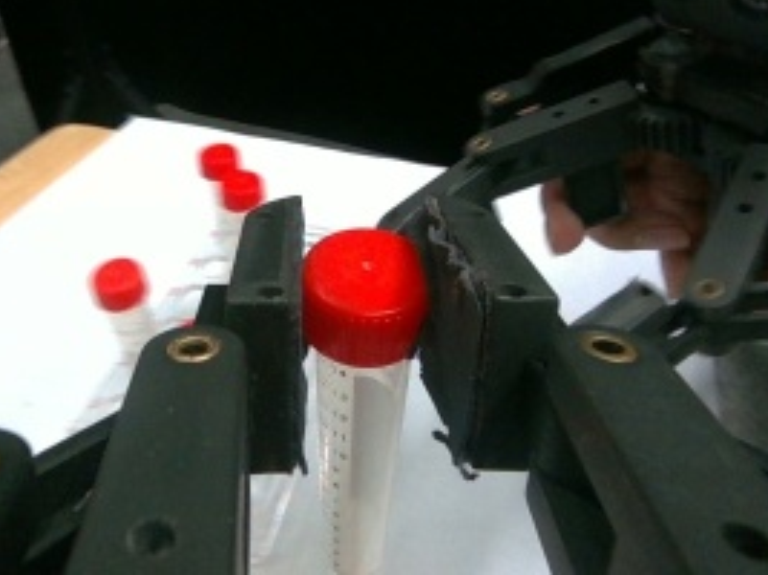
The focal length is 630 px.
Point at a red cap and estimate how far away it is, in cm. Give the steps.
Pixel: (119, 286)
Opposite edges: (93, 284), (145, 284)
Apparent size = 145 - 93 = 52 px
Physical size ≈ 2.0 cm
Depth = focal length × physical size / apparent size = 630 × 2.0 / 52 = 24.2 cm
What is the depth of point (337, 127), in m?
1.153
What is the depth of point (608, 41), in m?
0.194
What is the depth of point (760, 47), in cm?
16.0
